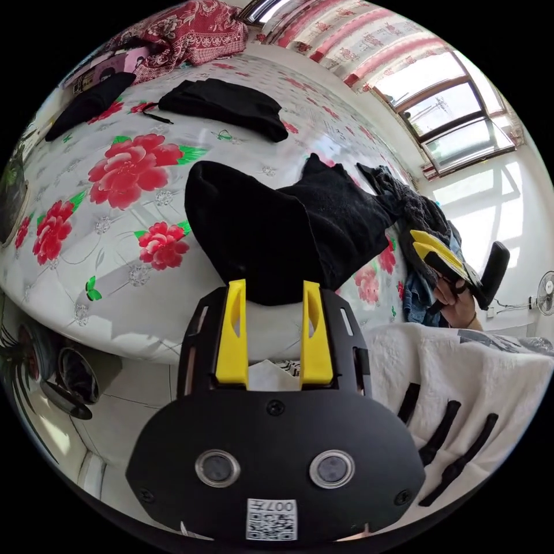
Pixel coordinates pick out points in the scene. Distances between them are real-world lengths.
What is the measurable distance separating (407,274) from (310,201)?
0.66 m

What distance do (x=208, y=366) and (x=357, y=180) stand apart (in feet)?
2.57

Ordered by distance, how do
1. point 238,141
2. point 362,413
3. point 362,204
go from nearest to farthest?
point 362,413 → point 238,141 → point 362,204

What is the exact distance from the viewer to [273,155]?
36.2 centimetres

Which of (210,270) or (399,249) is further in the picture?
(399,249)

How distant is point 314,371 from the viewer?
6.3 centimetres

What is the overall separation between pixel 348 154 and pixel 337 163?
20.6 centimetres

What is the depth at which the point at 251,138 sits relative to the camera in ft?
1.10

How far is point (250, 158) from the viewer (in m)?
0.32

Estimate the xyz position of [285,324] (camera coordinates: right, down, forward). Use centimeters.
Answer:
(1.2, 7.8, 28.8)

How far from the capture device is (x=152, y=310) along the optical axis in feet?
0.62

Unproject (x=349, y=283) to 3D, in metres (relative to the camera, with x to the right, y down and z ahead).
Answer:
(0.187, 0.004, 0.410)

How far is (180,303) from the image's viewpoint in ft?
0.69

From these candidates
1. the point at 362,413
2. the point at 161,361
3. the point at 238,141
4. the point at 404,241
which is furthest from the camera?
the point at 404,241

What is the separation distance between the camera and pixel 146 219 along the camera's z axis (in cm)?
20.4

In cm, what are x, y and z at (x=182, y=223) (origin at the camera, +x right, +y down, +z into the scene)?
(-16.3, -9.8, 23.5)

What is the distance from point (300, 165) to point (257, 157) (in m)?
0.14

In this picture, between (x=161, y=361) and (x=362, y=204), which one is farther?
(x=362, y=204)

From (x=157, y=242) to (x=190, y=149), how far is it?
0.755ft

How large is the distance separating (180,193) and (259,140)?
285mm

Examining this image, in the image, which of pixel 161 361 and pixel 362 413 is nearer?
pixel 362 413

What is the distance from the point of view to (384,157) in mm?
1073

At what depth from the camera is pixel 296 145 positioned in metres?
0.42
